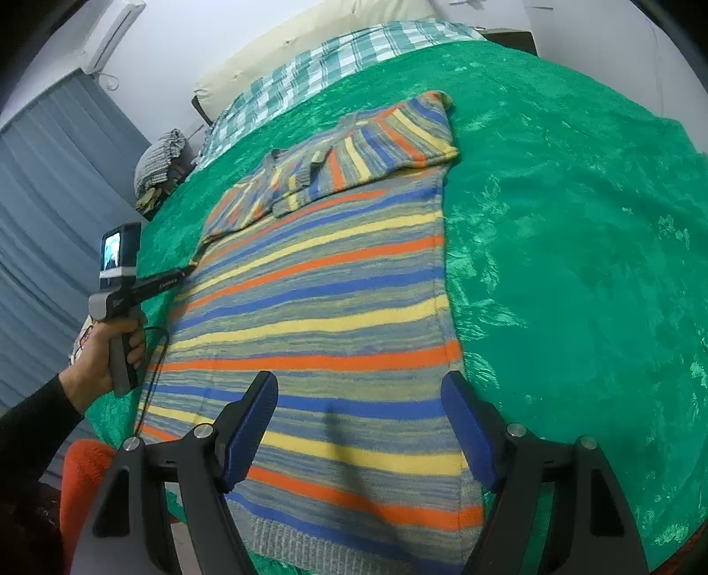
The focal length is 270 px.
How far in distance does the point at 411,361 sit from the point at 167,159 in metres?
2.498

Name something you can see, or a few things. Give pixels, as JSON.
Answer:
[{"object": "small lit screen", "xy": [113, 256]}, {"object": "black sleeve", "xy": [31, 429]}, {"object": "wall air conditioner", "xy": [113, 35]}]

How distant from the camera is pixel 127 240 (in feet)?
0.776

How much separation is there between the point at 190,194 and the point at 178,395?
0.860 meters

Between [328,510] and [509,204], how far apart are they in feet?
0.746

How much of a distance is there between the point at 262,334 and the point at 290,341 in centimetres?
3.2

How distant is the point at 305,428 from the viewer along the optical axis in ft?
0.496

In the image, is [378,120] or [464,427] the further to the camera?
[378,120]

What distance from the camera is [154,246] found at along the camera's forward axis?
642 millimetres

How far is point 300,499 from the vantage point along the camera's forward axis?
12.8 cm

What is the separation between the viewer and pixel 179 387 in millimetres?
229

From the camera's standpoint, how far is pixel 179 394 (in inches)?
8.83

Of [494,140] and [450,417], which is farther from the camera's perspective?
[494,140]

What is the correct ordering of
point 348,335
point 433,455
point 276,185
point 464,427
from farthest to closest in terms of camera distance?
point 276,185
point 348,335
point 433,455
point 464,427

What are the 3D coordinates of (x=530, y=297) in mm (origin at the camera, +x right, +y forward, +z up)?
(96, 131, 4)

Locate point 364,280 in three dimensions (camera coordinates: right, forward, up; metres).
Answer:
(0.005, 0.185, 0.017)

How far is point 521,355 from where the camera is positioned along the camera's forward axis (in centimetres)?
11.9

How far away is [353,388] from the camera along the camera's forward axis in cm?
15.1
